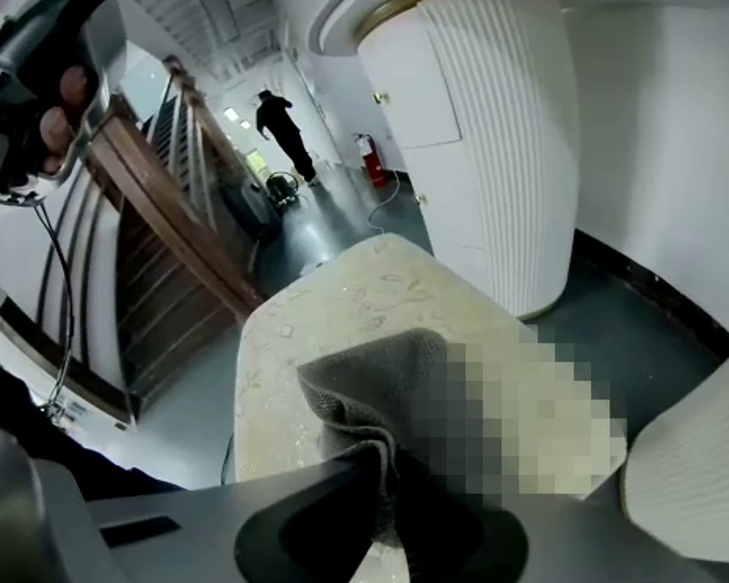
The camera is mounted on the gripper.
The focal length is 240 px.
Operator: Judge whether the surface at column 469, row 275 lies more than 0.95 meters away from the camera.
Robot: No
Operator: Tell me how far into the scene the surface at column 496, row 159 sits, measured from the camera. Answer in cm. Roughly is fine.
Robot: The surface at column 496, row 159 sits about 34 centimeters away.
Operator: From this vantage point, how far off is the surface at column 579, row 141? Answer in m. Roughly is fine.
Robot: It's roughly 0.32 meters from the lens.
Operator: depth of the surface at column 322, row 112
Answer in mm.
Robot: Estimated at 2980 millimeters.
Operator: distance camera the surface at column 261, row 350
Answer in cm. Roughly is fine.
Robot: Estimated at 23 centimeters.
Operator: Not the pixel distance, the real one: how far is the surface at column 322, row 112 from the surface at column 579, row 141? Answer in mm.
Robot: Approximately 3601 millimeters.
